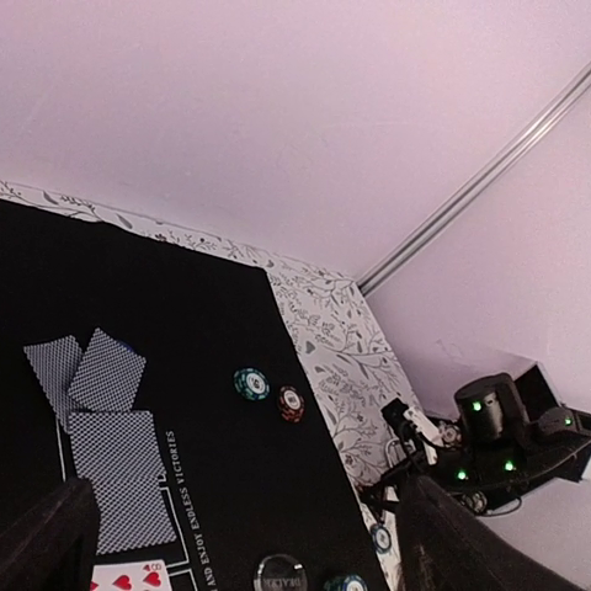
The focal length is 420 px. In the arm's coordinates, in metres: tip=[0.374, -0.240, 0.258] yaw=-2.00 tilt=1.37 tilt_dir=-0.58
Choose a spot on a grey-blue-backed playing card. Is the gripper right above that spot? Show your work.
Grey-blue-backed playing card: at (108, 374)
Where the gripper would land: (32, 579)
Error right in the picture ~ 0.019 m
Error up in the picture ~ 0.201 m
Picture right, in the arm's axes = (cos(yaw), sin(yaw)) = (cos(-2.00), sin(-2.00)) = (-0.416, -0.909)
Picture up, in the arm's axes = (-sin(yaw), cos(yaw)) = (0.909, -0.416)
Move = error right * picture right + error up * picture up = 0.019 * (-0.416, -0.909) + 0.201 * (0.909, -0.416) = (0.175, -0.101) m
Goal = tip + move = (0.374, -0.240) + (0.175, -0.101) = (0.549, -0.341) m
Distance to move = sqrt(0.175**2 + (-0.101)**2) = 0.202 m
Lined up (within 0.02 m)? 0.202 >= 0.02, so no
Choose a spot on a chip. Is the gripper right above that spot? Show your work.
Chip: at (251, 384)
Where the gripper would land: (32, 579)
Error right in the picture ~ 0.181 m
Error up in the picture ~ 0.261 m
Picture right, in the arm's axes = (cos(yaw), sin(yaw)) = (cos(-2.00), sin(-2.00)) = (-0.416, -0.909)
Picture up, in the arm's axes = (-sin(yaw), cos(yaw)) = (0.909, -0.416)
Move = error right * picture right + error up * picture up = 0.181 * (-0.416, -0.909) + 0.261 * (0.909, -0.416) = (0.162, -0.273) m
Goal = tip + move = (0.374, -0.240) + (0.162, -0.273) = (0.536, -0.513) m
Distance to move = sqrt(0.162**2 + (-0.273)**2) = 0.317 m
Lined up (within 0.02 m)? 0.317 >= 0.02, so no
